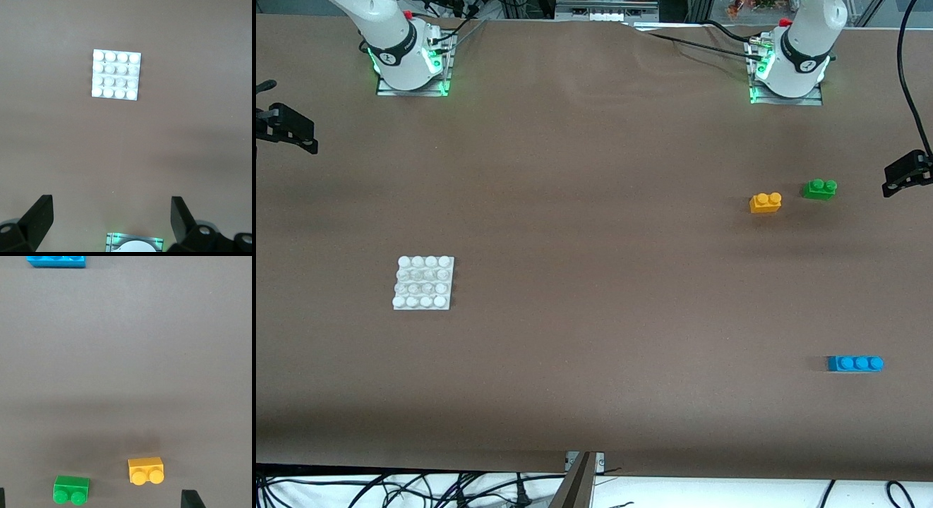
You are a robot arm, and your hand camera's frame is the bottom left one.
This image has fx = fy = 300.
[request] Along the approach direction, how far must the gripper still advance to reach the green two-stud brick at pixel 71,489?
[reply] about 36.2 cm
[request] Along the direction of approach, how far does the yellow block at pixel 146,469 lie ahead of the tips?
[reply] about 36.7 cm
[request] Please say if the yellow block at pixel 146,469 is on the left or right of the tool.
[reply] right
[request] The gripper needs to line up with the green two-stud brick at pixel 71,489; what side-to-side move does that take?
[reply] left by 6.7 cm
